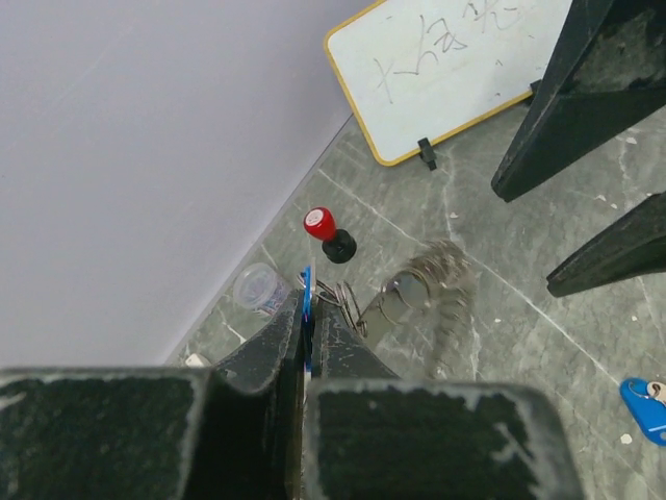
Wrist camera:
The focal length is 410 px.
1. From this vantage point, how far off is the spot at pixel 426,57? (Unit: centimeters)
52.6 cm
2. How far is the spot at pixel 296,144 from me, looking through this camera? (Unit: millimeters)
651 mm
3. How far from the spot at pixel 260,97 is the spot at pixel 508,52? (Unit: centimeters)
33.0 cm
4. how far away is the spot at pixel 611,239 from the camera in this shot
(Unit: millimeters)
118 mm
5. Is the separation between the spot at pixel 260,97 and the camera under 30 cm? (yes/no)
no
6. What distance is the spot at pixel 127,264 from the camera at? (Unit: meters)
0.521 m
